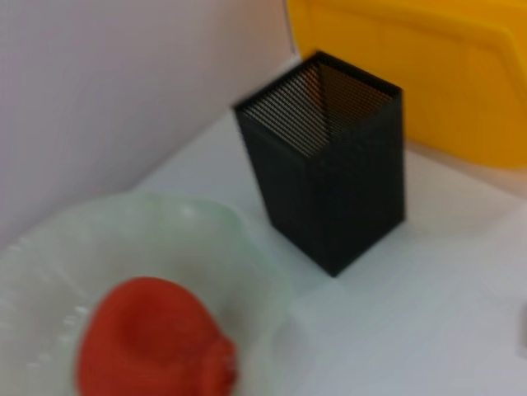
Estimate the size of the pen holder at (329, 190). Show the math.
Real span ≈ 12.7 cm
Edges: (283, 74), (386, 234)
Apparent span = √((386 − 283)² + (234 − 74)²) = 190 px
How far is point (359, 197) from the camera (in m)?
0.300
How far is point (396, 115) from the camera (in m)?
0.277
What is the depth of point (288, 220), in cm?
33.1
